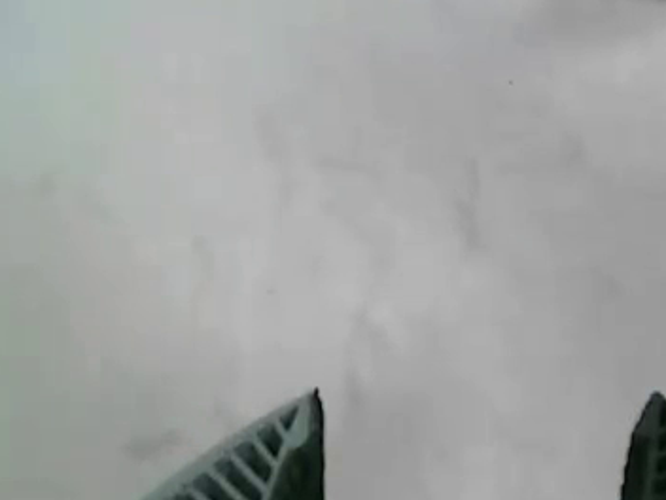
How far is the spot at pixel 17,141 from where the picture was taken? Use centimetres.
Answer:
23.6cm
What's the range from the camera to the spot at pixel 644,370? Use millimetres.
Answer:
170mm
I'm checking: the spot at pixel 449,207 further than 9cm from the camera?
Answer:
Yes
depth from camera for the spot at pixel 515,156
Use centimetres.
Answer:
19.2cm
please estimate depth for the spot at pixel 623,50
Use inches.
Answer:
7.5in
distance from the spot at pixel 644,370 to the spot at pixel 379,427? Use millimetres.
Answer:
56mm
